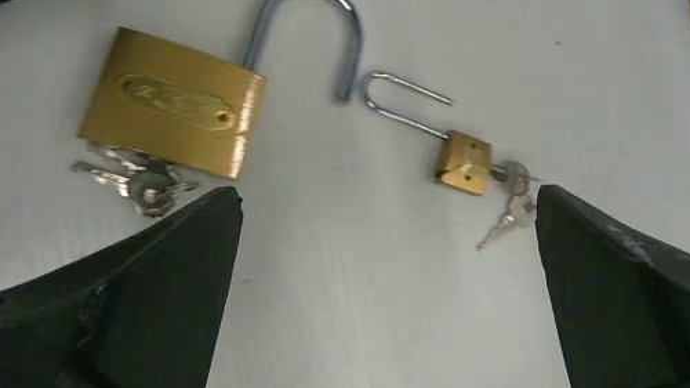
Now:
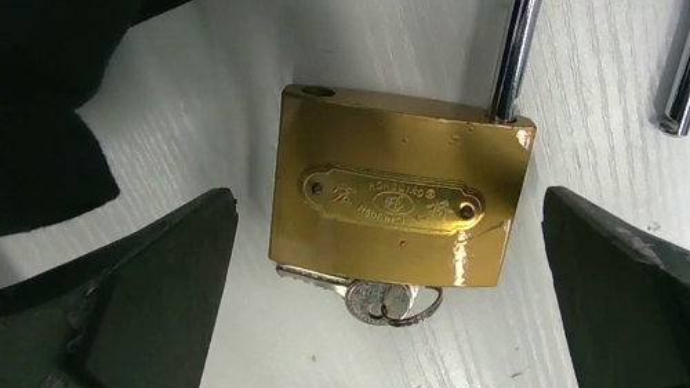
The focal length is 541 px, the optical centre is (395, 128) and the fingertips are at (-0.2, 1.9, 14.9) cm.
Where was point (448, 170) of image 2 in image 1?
[214, 88]
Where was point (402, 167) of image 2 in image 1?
[186, 80]
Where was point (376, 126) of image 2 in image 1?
[174, 52]
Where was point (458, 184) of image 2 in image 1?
[219, 98]
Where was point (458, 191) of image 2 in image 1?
[219, 103]
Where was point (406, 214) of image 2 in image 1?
[184, 110]
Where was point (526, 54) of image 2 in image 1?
[264, 40]
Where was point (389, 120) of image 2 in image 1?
[183, 51]
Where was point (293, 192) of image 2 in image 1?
[110, 87]
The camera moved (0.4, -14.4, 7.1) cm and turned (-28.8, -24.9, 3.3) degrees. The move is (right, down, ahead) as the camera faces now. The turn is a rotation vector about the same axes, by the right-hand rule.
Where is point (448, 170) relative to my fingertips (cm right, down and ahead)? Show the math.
In image 1: (214, 88)
Lens distortion: small
With the camera's turn undone = (214, 88) rotated by (28.8, 24.9, -3.3) degrees = (440, -211)
Disparity in y = -211 - 170 = -381 px
Pixels from centre = -211 - 128 = -339 px
Depth = (focal length * move down - pixels from centre * move ahead) / disparity = (541 * (-14.4) - (-339) * 7.1) / (-381) = (-7790.4 - (-2406.9)) / (-381) = -5383.5 / (-381) = 14.1 cm
Right of the camera = (x - centre x) * depth / focal length = (448 - 395) * 14.1 / 541 = 1.4 cm
Down from the camera = (y - centre y) * depth / focal length = (170 - 128) * 14.1 / 541 = 1.1 cm
From the fingertips = (right, down, depth) - fingertips = (1.4, 1.1, 14.1) - (-0.2, 1.9, 14.9) = (1.6, -0.8, -0.8) cm
Between the fingers? maybe
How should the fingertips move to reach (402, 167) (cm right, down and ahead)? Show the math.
In image 1: (186, 80)
Lens distortion: small
With the camera's turn undone = (186, 80) rotated by (28.8, 24.9, -3.3) degrees = (410, -215)
Disparity in y = -215 - 167 = -382 px
Pixels from centre = -215 - 128 = -343 px
Depth = (focal length * move down - pixels from centre * move ahead) / disparity = (541 * (-14.4) - (-343) * 7.1) / (-382) = (-7790.4 - (-2435.3)) / (-382) = -5355.1 / (-382) = 14.0 cm
Right of the camera = (x - centre x) * depth / focal length = (402 - 395) * 14.0 / 541 = 0.2 cm
Down from the camera = (y - centre y) * depth / focal length = (167 - 128) * 14.0 / 541 = 1.0 cm
From the fingertips = (right, down, depth) - fingertips = (0.2, 1.0, 14.0) - (-0.2, 1.9, 14.9) = (0.4, -0.9, -0.9) cm
Between the fingers? maybe
